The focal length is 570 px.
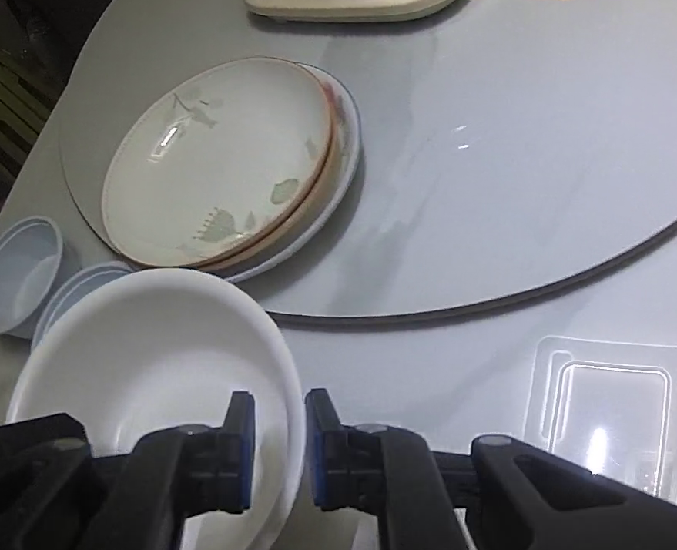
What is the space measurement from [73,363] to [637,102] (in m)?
0.382

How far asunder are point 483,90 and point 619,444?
0.261m

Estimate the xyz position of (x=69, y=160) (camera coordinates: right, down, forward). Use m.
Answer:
(-0.280, -0.120, 0.542)

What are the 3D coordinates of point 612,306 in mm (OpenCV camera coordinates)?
(167, 20, 317)

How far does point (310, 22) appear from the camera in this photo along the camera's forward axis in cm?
50.0

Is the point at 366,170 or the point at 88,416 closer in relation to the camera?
the point at 88,416

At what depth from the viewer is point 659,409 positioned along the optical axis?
0.280 metres

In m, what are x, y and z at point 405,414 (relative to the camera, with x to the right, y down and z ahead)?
(0.041, 0.082, 0.330)

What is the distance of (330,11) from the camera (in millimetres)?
454

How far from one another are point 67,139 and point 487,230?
46.0cm

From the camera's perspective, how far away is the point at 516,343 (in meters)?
0.328

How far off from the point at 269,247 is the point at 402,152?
0.123 m

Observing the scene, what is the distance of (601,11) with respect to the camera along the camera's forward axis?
401 millimetres

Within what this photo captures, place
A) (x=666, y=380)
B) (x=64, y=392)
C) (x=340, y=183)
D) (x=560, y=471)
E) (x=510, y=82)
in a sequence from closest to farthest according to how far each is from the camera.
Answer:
(x=560, y=471) < (x=64, y=392) < (x=666, y=380) < (x=340, y=183) < (x=510, y=82)

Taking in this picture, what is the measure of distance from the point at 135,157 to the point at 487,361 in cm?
30.1

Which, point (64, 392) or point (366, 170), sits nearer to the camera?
point (64, 392)

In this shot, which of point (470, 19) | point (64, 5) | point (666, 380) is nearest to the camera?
point (666, 380)

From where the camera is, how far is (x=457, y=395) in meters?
0.325

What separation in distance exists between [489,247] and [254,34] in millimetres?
338

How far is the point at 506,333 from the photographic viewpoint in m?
0.333

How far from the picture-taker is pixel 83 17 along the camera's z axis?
5.327ft

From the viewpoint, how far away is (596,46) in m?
0.386

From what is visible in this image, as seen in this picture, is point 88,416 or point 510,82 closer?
point 88,416
